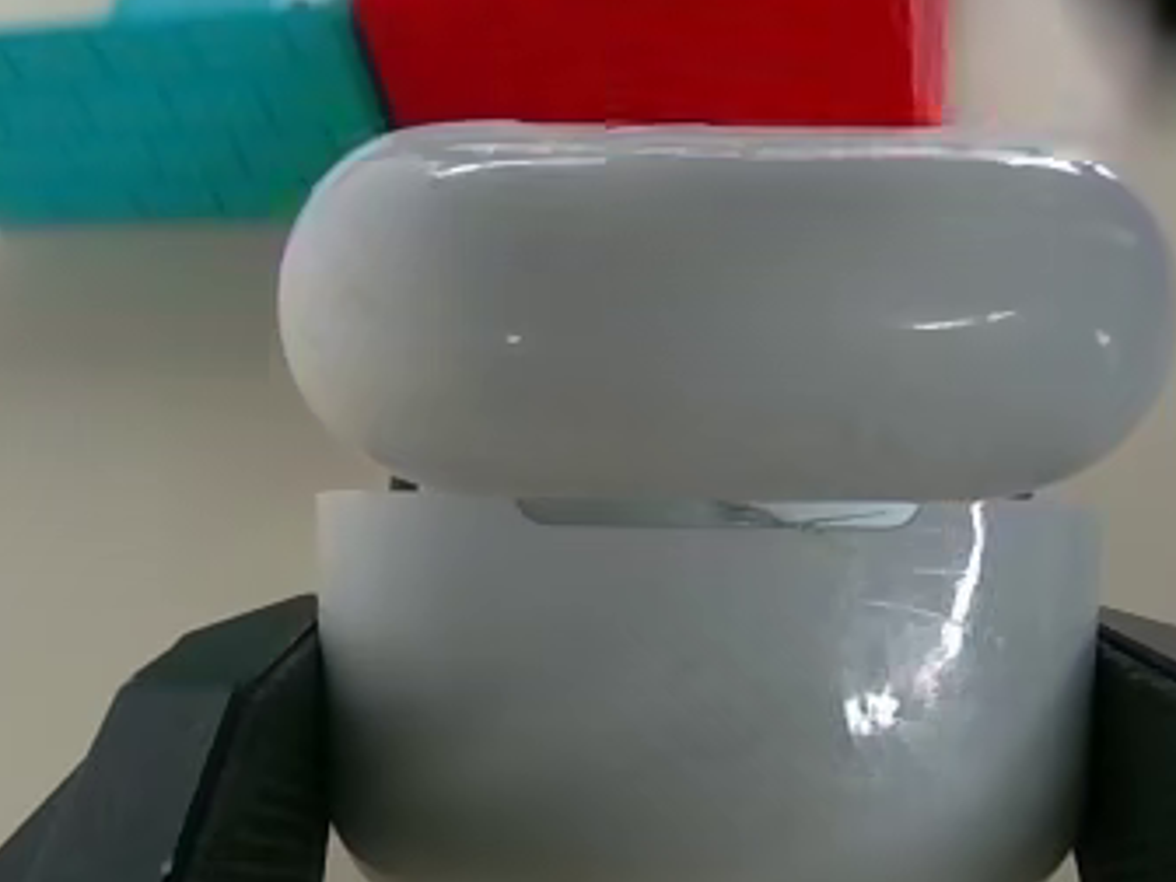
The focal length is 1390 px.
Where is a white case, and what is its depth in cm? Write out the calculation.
Position in the image: (712, 747)
Endpoints: (323, 532), (1097, 542)
Apparent size = √((1097 − 323)² + (542 − 532)²) = 774 px
Actual size ≈ 5.0 cm
Depth = focal length × actual size / apparent size = 1390 × 5.0 / 774 = 9.0 cm
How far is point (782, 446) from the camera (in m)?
0.079
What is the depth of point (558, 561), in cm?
8.4
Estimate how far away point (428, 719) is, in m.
0.085
